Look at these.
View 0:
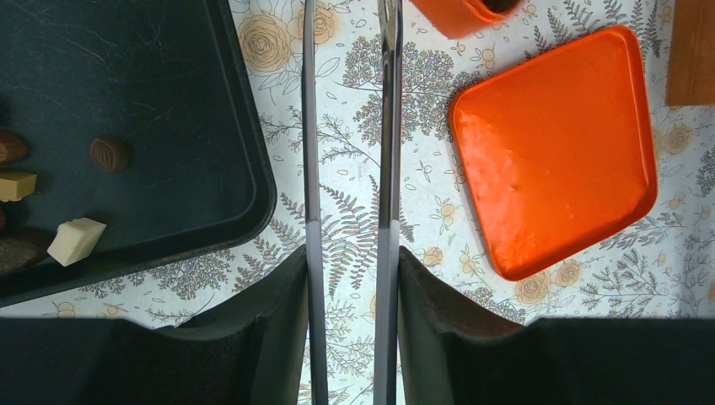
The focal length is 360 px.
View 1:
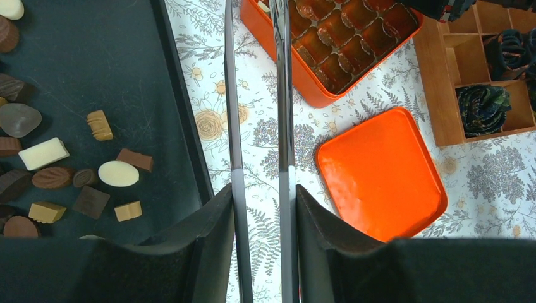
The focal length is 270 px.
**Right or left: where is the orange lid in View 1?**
right

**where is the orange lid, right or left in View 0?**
right

